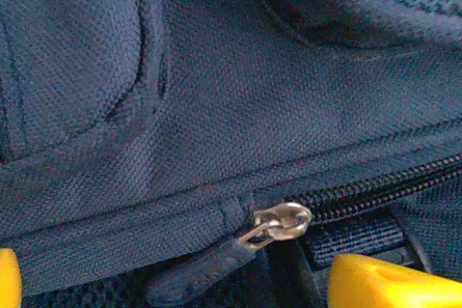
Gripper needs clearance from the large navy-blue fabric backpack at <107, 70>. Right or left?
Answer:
right
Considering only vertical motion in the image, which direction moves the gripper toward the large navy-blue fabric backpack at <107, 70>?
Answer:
up
